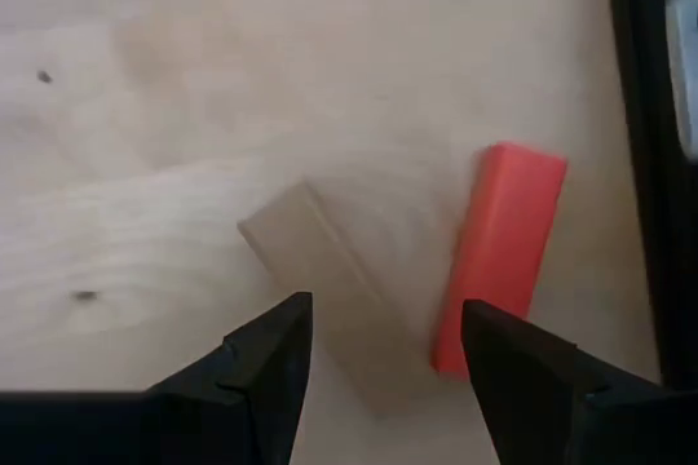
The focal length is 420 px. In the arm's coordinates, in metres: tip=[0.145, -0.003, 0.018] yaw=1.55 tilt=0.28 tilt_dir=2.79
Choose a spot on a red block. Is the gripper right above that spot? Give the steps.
Red block: at (500, 258)
Where the gripper would land: (371, 282)
Offset right in the picture ~ 0.039 m
Offset up in the picture ~ 0.009 m
Picture right, in the arm's axes = (cos(yaw), sin(yaw)) = (cos(1.55), sin(1.55)) = (0.021, 1.000)
Picture up, in the arm's axes = (-sin(yaw), cos(yaw)) = (-1.000, 0.021)
Move = offset right * picture right + offset up * picture up = 0.039 * (0.021, 1.000) + 0.009 * (-1.000, 0.021) = (-0.008, 0.039) m
Goal = tip + move = (0.145, -0.003) + (-0.008, 0.039) = (0.137, 0.036) m
Distance to move = sqrt((-0.008)**2 + 0.039**2) = 0.040 m
Lined up (within 0.02 m)? 0.040 >= 0.02, so no
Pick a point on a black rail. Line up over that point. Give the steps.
Black rail: at (657, 194)
Where the gripper would land: (371, 282)
Offset right in the picture ~ 0.094 m
Offset up in the picture ~ 0.030 m
Picture right, in the arm's axes = (cos(yaw), sin(yaw)) = (cos(1.55), sin(1.55)) = (0.021, 1.000)
Picture up, in the arm's axes = (-sin(yaw), cos(yaw)) = (-1.000, 0.021)
Move = offset right * picture right + offset up * picture up = 0.094 * (0.021, 1.000) + 0.030 * (-1.000, 0.021) = (-0.028, 0.095) m
Goal = tip + move = (0.145, -0.003) + (-0.028, 0.095) = (0.117, 0.092) m
Distance to move = sqrt((-0.028)**2 + 0.095**2) = 0.099 m
Lined up to begin with (within 0.02 m)? 0.099 >= 0.02, so no
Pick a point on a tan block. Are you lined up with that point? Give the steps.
Tan block: at (335, 310)
Where the gripper would land: (371, 282)
Offset right in the picture ~ -0.012 m
Offset up in the picture ~ -0.009 m
Picture right, in the arm's axes = (cos(yaw), sin(yaw)) = (cos(1.55), sin(1.55)) = (0.021, 1.000)
Picture up, in the arm's axes = (-sin(yaw), cos(yaw)) = (-1.000, 0.021)
Move = offset right * picture right + offset up * picture up = -0.012 * (0.021, 1.000) + (-0.009) * (-1.000, 0.021) = (0.009, -0.012) m
Goal = tip + move = (0.145, -0.003) + (0.009, -0.012) = (0.154, -0.015) m
Distance to move = sqrt(0.009**2 + (-0.012)**2) = 0.015 m
Lined up (within 0.02 m)? 0.015 < 0.02, so yes
